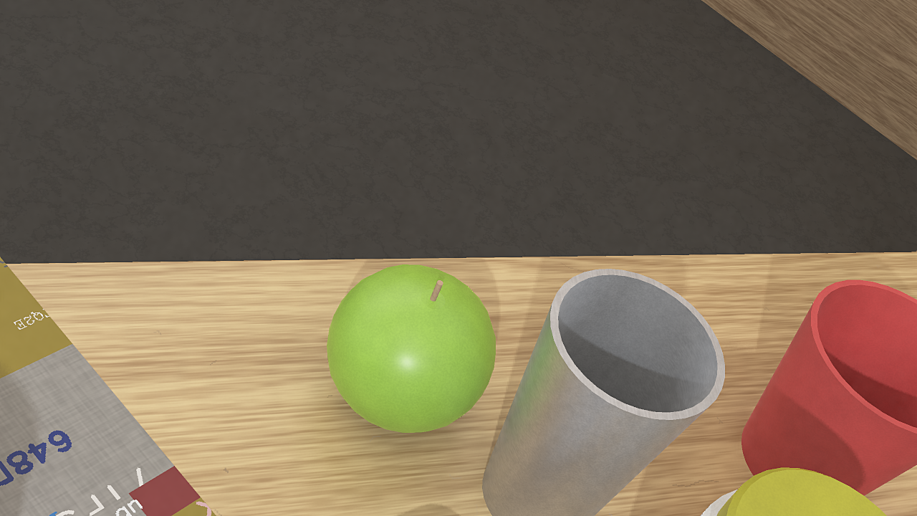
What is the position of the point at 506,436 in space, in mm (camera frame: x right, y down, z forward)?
(19, 70, 422)

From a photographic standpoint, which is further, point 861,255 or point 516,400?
point 861,255

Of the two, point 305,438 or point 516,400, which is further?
point 305,438

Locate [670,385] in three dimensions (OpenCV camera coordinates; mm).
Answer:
(82, 49, 414)

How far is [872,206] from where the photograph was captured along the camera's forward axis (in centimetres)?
239.0

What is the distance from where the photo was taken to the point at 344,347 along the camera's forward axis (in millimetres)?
427

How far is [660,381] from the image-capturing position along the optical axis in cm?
41.9

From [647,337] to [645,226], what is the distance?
1717 mm

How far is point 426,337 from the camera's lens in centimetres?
41.8

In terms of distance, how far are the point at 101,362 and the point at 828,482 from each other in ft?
0.931

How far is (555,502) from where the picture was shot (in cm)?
41.3

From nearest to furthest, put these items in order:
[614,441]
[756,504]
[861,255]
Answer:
[756,504] < [614,441] < [861,255]

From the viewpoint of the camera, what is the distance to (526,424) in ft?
1.313

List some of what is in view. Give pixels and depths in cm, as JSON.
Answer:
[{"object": "cup", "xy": [827, 407], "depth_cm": 44.6}]

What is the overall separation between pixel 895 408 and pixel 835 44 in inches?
90.22

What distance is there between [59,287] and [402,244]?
142.1 centimetres

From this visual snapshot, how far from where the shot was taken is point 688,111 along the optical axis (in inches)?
95.51

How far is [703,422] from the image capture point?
1.693 feet
